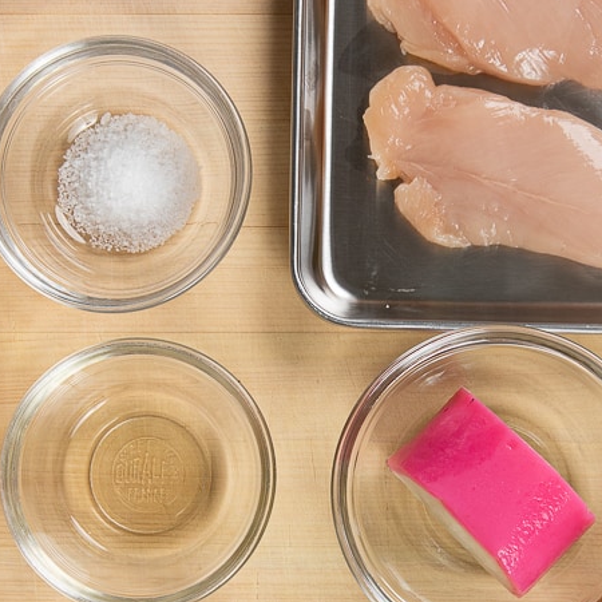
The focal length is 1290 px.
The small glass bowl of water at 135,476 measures 78 mm across.
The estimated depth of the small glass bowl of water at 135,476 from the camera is 372 mm.
